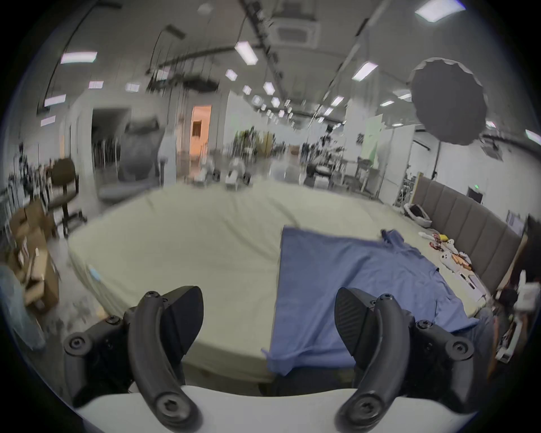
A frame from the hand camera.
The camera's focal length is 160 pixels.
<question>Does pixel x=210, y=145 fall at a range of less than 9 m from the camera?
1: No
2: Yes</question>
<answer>2</answer>
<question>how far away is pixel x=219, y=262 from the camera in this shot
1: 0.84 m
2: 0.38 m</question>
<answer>2</answer>
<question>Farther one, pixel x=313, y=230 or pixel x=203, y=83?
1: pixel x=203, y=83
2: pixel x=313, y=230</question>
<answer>1</answer>
